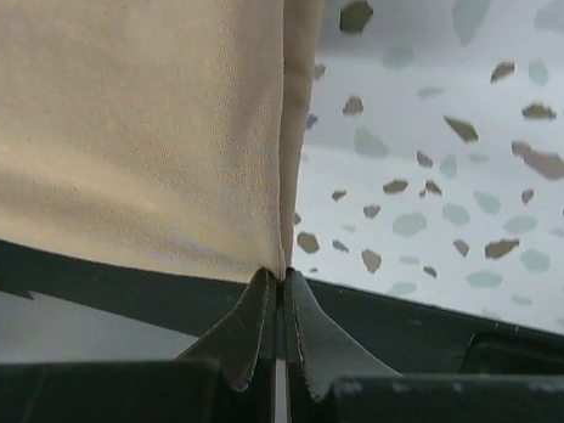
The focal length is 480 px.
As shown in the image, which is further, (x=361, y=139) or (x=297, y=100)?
(x=361, y=139)

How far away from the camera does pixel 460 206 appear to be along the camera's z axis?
24.7 cm

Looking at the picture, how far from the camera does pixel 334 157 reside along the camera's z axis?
250mm

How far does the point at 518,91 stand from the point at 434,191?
0.213 ft

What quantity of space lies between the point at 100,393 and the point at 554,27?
0.660ft

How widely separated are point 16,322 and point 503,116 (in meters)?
0.540

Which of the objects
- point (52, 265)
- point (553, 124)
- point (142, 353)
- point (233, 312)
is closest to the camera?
point (233, 312)

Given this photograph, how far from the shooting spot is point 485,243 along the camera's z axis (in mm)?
259

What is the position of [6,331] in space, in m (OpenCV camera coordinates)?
(-0.327, 0.142, 0.562)

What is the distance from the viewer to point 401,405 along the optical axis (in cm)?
3.2

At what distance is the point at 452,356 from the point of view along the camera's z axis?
33.0 centimetres

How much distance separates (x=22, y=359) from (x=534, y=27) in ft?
2.190

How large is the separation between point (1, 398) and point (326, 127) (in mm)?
217

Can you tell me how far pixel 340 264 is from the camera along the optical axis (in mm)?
307

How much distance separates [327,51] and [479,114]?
7.2cm

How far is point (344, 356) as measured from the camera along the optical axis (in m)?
0.080

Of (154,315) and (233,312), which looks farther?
(154,315)

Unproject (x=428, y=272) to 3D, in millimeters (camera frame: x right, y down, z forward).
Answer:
(89, 37, 288)

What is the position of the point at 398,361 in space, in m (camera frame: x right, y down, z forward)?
(0.087, 0.113, 0.355)

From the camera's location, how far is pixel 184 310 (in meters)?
0.396

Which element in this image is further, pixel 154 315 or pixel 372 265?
pixel 154 315

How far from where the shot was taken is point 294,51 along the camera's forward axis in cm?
20.6

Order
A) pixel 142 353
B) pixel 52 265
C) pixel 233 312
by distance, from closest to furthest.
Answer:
pixel 233 312, pixel 52 265, pixel 142 353
